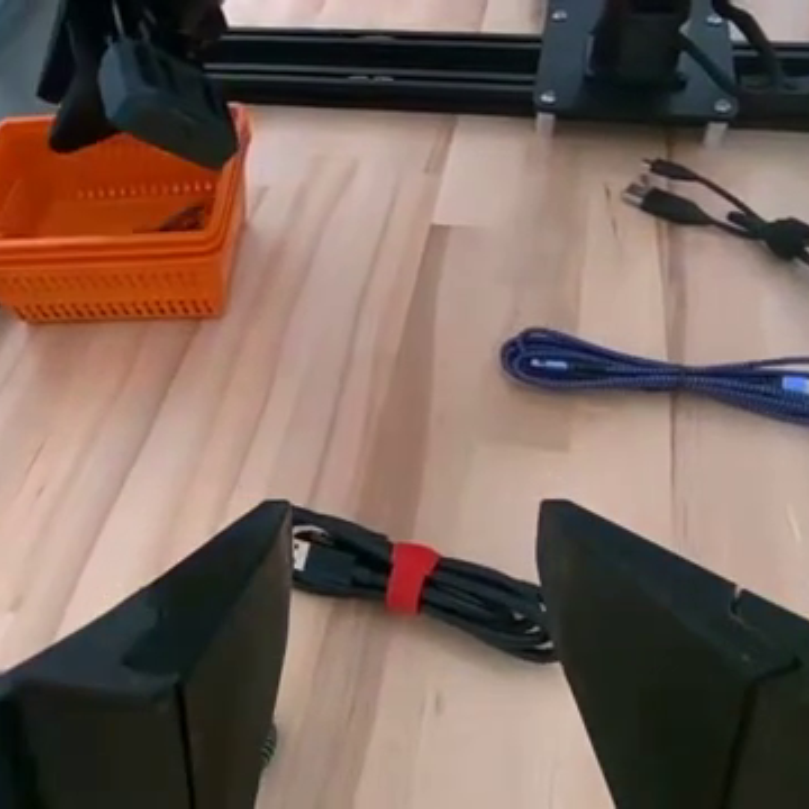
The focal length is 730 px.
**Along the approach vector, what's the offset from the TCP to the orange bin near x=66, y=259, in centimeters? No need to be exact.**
28

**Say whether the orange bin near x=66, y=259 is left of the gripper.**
Yes.

